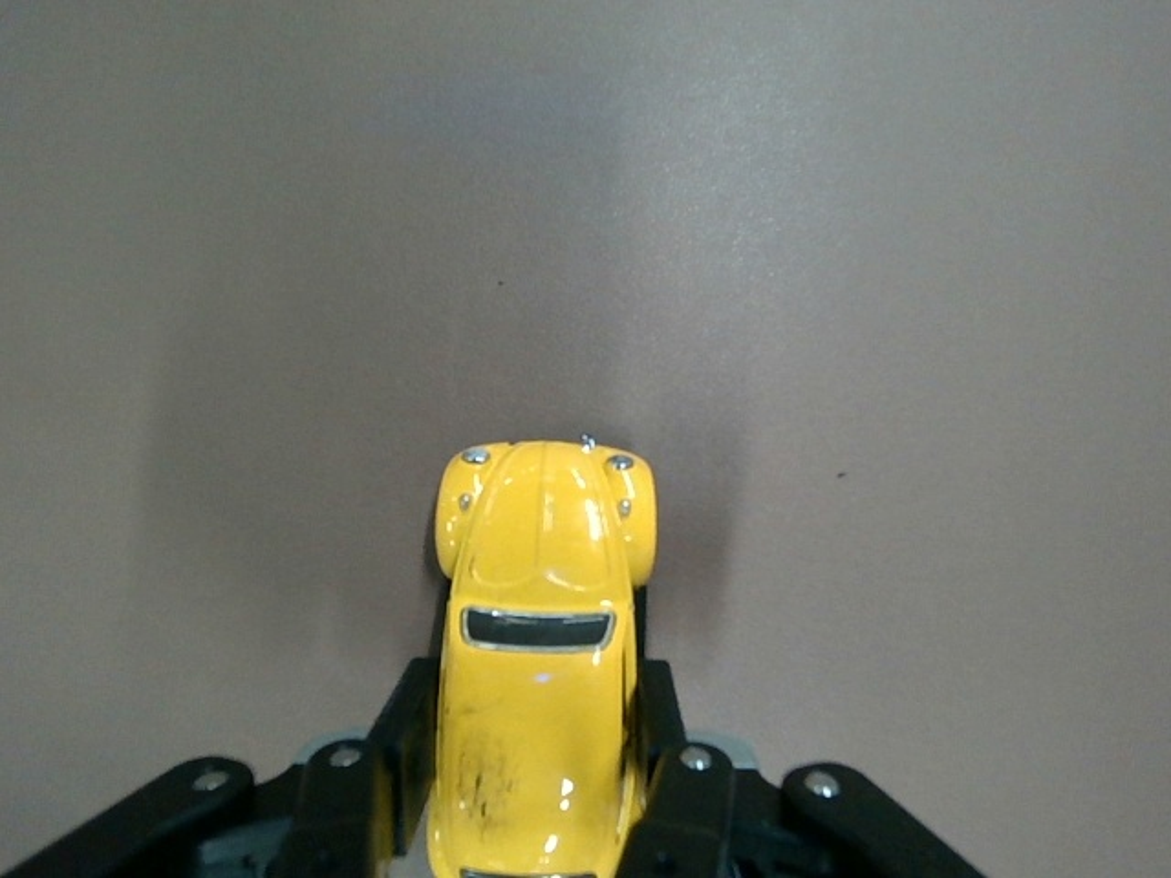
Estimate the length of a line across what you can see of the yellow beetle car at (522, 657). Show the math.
Actual size ≈ 3.6 cm
Endpoints: (443, 655), (637, 660)
Size in pixels = √((637 - 443)² + (660 - 655)²) = 194 px
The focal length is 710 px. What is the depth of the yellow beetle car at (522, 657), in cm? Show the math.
Distance = focal length × actual size / size in pixels = 710 × 3.6 / 194 = 13.2 cm
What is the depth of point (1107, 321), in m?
0.18
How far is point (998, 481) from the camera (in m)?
0.18
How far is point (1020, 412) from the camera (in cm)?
17.8
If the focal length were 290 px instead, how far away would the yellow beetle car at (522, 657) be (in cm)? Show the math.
Distance = focal length × actual size / size in pixels = 290 × 3.6 / 194 = 5.4 cm
